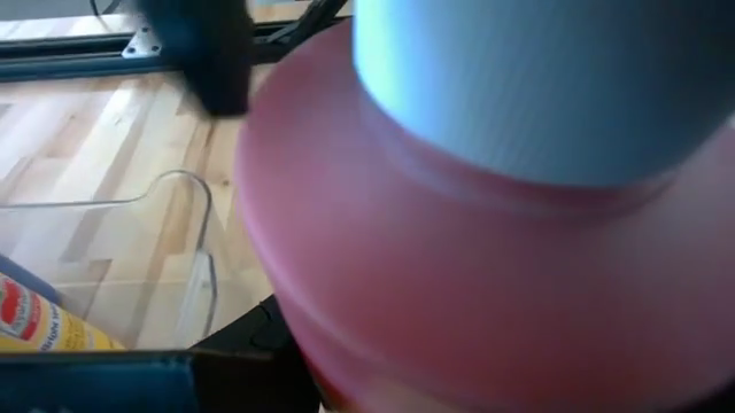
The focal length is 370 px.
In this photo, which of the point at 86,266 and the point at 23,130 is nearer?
the point at 86,266

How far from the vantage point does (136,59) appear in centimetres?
45.7

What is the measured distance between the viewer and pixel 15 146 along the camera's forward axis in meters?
0.39

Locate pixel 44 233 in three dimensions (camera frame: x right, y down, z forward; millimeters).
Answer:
(-280, 20, 315)

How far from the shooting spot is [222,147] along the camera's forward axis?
0.38m

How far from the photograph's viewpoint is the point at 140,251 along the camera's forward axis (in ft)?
0.98

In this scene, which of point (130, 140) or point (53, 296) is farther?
point (130, 140)

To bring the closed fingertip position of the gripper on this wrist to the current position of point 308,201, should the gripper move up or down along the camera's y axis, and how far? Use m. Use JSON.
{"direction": "up", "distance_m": 0.020}

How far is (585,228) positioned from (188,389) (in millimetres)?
55

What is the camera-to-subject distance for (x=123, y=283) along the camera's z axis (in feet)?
0.93

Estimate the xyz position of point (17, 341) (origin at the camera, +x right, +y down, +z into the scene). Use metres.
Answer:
(-0.154, 0.057, 0.161)

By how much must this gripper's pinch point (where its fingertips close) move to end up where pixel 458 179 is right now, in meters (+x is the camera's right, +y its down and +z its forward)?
(0.003, -0.024, -0.053)

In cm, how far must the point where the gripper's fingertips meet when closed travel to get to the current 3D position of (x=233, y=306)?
19.9

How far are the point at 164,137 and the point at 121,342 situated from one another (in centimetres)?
22.2

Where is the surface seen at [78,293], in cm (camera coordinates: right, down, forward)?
(-22.1, 6.3, 27.8)

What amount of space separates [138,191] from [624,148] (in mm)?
386

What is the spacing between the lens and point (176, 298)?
273 mm

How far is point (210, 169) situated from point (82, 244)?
12.1 cm

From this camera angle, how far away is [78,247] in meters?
0.30

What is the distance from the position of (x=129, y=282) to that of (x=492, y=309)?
0.31 meters

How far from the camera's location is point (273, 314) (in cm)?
7.1

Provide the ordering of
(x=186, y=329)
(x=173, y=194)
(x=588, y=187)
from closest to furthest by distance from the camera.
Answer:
(x=588, y=187)
(x=186, y=329)
(x=173, y=194)

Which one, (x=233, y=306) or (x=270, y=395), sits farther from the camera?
(x=233, y=306)

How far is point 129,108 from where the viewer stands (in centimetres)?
42.4

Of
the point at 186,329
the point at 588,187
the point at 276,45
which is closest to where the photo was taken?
the point at 588,187

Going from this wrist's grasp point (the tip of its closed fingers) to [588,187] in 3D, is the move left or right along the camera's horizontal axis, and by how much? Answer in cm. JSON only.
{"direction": "right", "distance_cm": 2.1}

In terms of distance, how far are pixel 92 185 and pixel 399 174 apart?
396 mm
